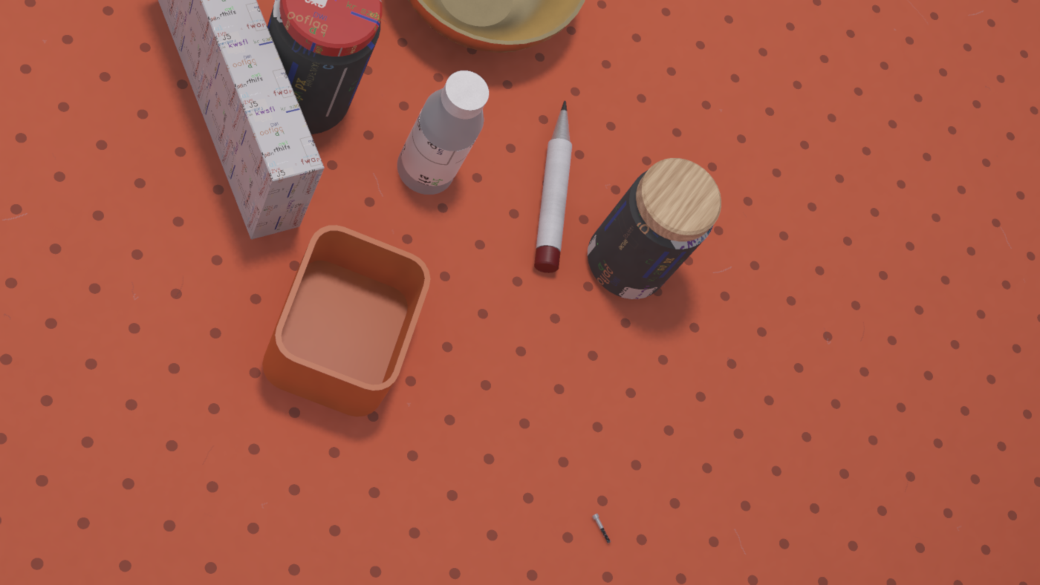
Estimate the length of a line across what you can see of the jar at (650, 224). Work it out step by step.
Real size: about 6.1 cm
Edges: (621, 198), (686, 258)
Apparent size = sqrt((686 - 621)^2 + (258 - 198)^2) = 88 px
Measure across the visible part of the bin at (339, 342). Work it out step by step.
Real size: about 11.7 cm
Edges: (316, 402), (379, 240)
Apparent size = sqrt((379 - 316)^2 + (402 - 240)^2) = 174 px
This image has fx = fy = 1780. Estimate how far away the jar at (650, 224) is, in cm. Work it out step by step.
Distance from the camera = focal length * real size / apparent size = 1780 * 6.1 / 88 = 123.4 cm
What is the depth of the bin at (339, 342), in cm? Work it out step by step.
Distance from the camera = focal length * real size / apparent size = 1780 * 11.7 / 174 = 119.7 cm
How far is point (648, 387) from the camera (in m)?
1.287
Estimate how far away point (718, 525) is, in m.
1.261
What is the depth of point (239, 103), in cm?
117.9
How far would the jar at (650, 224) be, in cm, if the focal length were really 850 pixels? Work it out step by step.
Distance from the camera = focal length * real size / apparent size = 850 * 6.1 / 88 = 58.9 cm
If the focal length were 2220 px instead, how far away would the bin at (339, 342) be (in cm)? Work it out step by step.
Distance from the camera = focal length * real size / apparent size = 2220 * 11.7 / 174 = 149.3 cm
